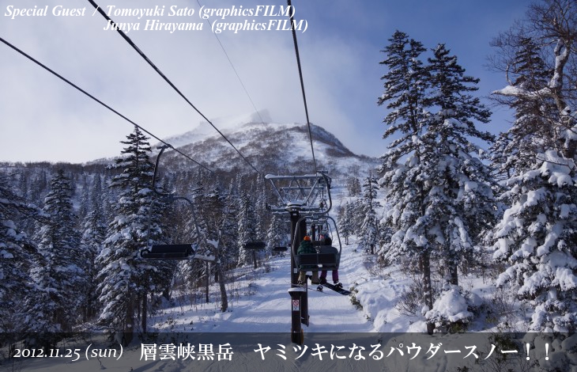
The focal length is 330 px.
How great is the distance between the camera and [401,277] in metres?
25.2

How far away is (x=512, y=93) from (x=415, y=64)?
27.4 ft

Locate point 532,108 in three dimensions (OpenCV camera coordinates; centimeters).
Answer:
(832, -266, 1128)

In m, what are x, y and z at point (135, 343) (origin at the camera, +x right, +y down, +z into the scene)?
(-8.56, 8.82, 18.48)

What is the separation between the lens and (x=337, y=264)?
1120cm

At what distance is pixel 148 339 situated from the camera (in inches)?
729

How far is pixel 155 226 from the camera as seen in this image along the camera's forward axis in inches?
763

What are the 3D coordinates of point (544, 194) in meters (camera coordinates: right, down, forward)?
(7.90, 0.26, 10.18)

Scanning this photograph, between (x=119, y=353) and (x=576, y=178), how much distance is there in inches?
814

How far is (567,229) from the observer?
32.3 ft

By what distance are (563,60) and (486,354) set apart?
10184mm

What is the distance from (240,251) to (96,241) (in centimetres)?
2965

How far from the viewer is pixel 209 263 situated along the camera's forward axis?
3750 centimetres

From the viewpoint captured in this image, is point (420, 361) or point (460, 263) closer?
point (420, 361)

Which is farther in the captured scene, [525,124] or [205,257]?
[525,124]

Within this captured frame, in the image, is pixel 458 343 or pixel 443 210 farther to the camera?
pixel 443 210

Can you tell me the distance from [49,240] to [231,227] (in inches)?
1050

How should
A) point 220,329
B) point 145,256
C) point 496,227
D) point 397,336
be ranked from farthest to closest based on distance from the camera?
1. point 220,329
2. point 397,336
3. point 496,227
4. point 145,256

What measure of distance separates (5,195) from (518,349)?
72.8 feet

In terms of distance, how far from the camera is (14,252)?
16.2 m

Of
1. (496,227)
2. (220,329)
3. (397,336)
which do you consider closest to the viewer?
(496,227)

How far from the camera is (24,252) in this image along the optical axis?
55.3ft

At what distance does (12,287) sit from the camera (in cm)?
1611
